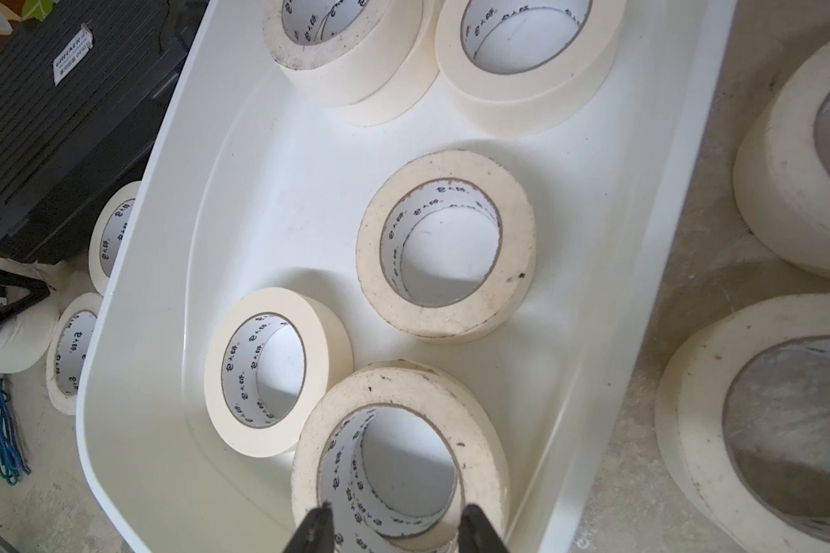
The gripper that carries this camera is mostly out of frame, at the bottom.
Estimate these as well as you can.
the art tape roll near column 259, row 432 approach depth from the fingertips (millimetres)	136
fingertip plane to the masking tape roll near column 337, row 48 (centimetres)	23
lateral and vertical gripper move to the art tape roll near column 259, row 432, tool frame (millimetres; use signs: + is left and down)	+96, +96
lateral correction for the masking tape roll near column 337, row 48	left
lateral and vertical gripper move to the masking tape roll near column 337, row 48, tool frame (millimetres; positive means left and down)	+38, -132
